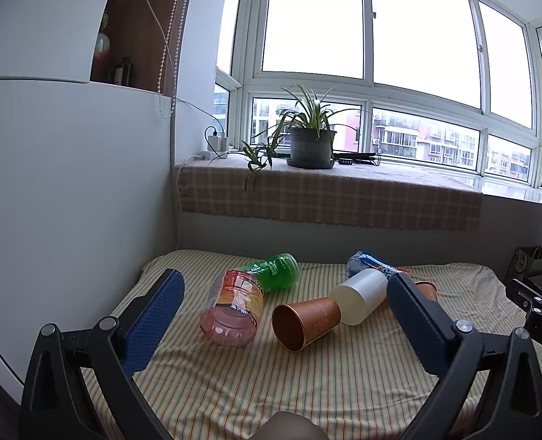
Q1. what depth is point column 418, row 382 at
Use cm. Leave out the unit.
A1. 22.5

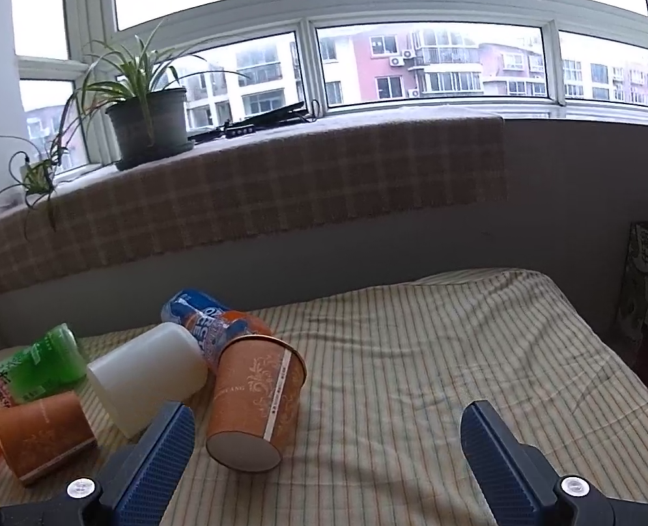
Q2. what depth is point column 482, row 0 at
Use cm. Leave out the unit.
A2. 104.0

